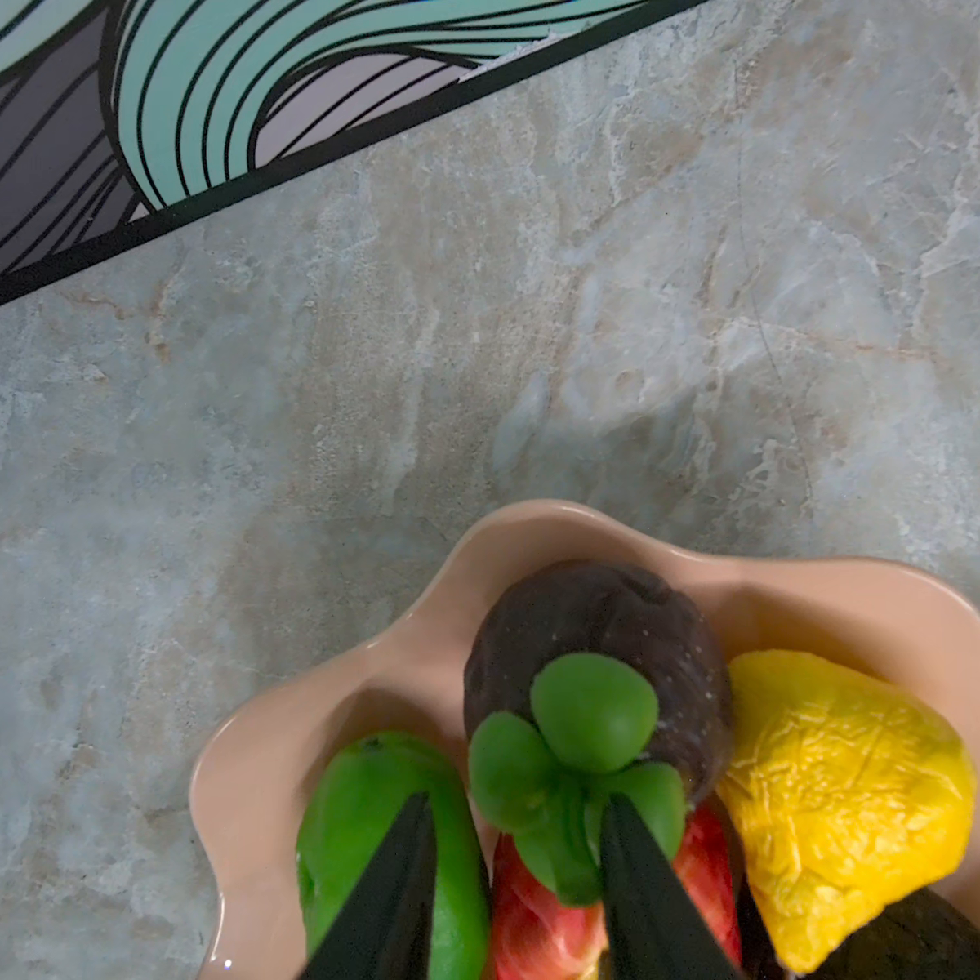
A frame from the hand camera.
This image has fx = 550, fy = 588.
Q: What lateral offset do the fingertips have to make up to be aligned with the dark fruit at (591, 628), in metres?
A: Right by 0.017m
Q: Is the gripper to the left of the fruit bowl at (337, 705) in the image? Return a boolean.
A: False
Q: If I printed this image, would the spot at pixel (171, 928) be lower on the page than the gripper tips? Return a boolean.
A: True
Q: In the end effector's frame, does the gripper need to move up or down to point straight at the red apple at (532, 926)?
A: Down
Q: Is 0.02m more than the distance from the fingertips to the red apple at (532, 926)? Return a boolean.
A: False
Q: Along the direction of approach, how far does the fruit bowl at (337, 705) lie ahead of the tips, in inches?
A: 2.1in
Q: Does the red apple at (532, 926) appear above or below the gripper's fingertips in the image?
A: Below
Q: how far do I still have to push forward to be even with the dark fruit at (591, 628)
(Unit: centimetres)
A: 2.9cm
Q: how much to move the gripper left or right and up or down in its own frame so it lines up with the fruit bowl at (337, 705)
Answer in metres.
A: Left by 0.048m, then down by 0.028m
